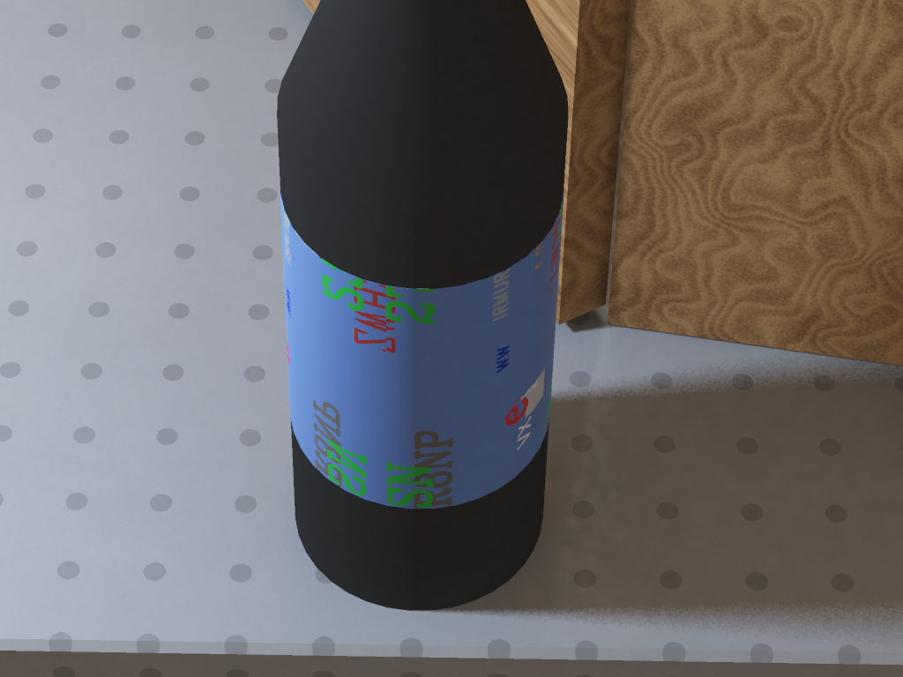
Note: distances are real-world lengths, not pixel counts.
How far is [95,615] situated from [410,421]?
4.04 inches

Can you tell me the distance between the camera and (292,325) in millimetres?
635

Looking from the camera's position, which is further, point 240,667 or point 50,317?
point 50,317

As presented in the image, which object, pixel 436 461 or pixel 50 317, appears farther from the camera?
pixel 50 317

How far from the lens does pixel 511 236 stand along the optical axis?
1.948ft

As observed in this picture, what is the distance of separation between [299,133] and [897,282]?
0.190m

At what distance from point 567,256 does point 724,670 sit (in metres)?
0.110

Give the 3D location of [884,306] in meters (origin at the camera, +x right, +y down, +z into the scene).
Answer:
(0.107, -0.008, 0.719)

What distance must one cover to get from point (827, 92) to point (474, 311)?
0.374ft

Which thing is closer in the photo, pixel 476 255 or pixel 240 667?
pixel 476 255

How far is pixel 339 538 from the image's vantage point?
2.209 ft

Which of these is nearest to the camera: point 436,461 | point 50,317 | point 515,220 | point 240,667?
point 515,220

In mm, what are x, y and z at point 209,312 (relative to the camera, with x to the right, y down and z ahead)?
(-62, -7, 743)

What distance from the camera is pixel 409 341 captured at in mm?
610

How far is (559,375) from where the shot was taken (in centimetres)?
73.2

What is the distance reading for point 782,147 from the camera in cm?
68.3

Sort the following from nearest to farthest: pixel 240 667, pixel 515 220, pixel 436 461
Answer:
pixel 515 220
pixel 436 461
pixel 240 667

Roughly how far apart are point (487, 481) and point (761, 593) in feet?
0.262

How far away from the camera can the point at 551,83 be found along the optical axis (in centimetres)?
58.9

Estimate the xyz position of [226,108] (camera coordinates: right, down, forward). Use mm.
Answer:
(-61, -62, 791)

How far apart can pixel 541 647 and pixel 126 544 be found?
10.3 cm

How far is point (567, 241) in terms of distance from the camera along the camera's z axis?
71.4 centimetres

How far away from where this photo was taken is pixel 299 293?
620 mm
